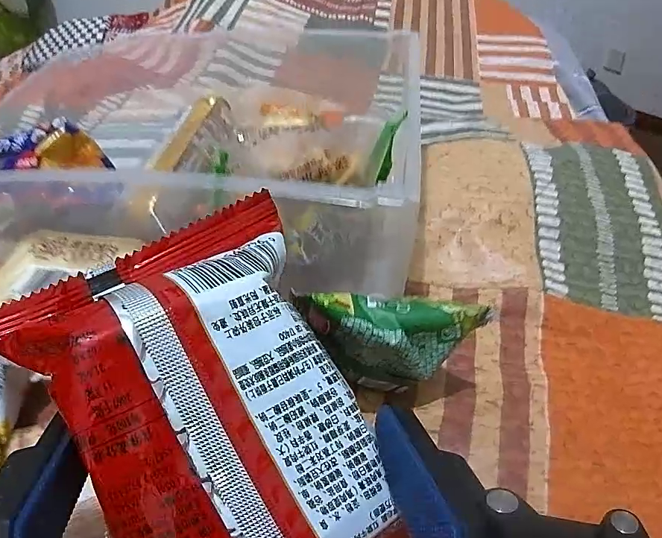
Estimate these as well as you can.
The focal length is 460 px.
The photo places the point at (575,249) at a depth of 21.9 cm.
Measured from the camera, the point at (473,73) is 52.1 cm away.
Looking through the camera, the point at (396,165) is about 16.1 cm away.
From the viewpoint of this photo, the point at (27,98) is 24.8 cm away.
Between the point at (514,153) and the point at (194,232), the one closer to the camera is the point at (194,232).
